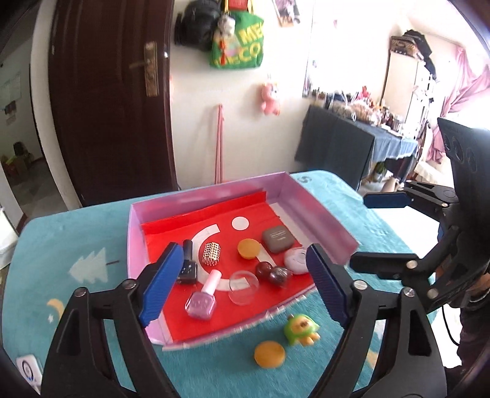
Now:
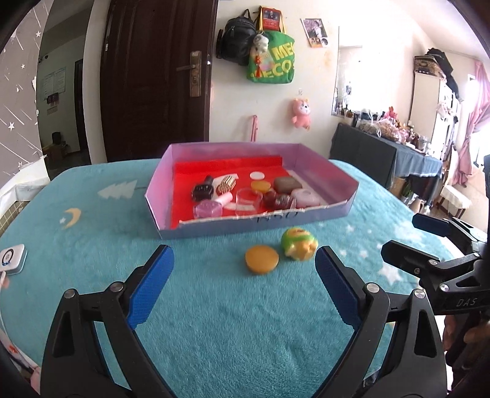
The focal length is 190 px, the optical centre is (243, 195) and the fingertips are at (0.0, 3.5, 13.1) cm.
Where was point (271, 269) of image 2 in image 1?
[279, 362]
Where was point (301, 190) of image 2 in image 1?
[297, 253]
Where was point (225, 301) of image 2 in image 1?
[246, 393]
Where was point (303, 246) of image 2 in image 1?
[307, 340]
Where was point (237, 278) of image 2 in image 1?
[250, 372]
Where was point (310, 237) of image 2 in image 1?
[312, 327]
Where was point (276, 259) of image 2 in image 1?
[282, 353]
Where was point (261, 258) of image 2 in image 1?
[270, 357]
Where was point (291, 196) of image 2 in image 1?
[286, 265]
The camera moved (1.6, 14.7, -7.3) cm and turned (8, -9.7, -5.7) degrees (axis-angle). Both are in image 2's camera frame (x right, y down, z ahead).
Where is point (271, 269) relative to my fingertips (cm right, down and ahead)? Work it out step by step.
In image 1: (279, 362)
Lens distortion: too large to triangulate
Depth: about 19.1 cm
Right of the camera: about 3.0 cm
Down from the camera: about 7.9 cm
From the fingertips = (right, down, depth) - fingertips = (3.0, 7.9, 19.1) - (0.0, 3.5, 13.1) = (3.0, 4.4, 6.0) cm
Between the fingers? no
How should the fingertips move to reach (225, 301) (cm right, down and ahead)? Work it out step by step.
In image 1: (246, 393)
Lens distortion: too large to triangulate
Depth: about 16.8 cm
Right of the camera: about -1.7 cm
Down from the camera: about 10.6 cm
From the fingertips = (right, down, depth) - fingertips = (-1.7, 10.6, 16.8) - (0.0, 3.5, 13.1) = (-1.7, 7.1, 3.7) cm
Between the fingers? no
